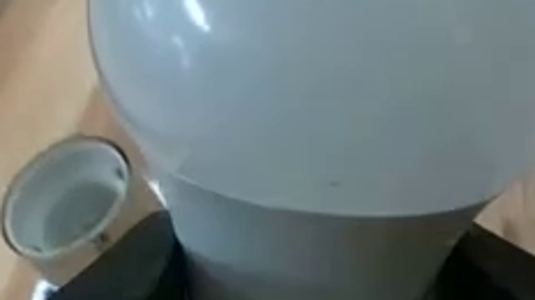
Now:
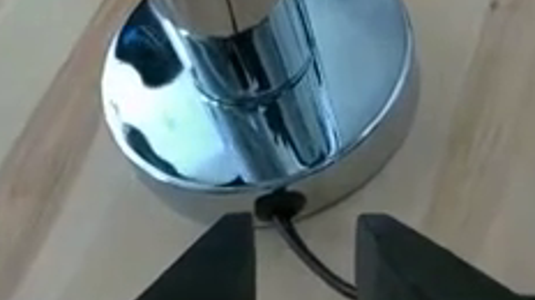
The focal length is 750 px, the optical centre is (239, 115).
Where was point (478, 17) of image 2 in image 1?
hidden
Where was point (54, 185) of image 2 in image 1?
out of view
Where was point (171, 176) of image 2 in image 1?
out of view
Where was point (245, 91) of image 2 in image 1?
out of view
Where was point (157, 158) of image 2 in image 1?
out of view
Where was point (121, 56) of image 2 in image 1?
out of view
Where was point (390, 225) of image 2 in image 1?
on the gripper
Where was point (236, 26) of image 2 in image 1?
out of view
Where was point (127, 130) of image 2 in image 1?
out of view
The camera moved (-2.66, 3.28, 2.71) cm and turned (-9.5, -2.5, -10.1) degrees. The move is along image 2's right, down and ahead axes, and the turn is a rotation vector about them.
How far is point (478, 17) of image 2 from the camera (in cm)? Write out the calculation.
Same point in image 1: hidden, so can't triangulate
Estimated depth ~ 23.6 cm
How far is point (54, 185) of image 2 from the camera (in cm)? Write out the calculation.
Same point in image 1: out of view, so can't triangulate
Estimated depth ~ 24.1 cm
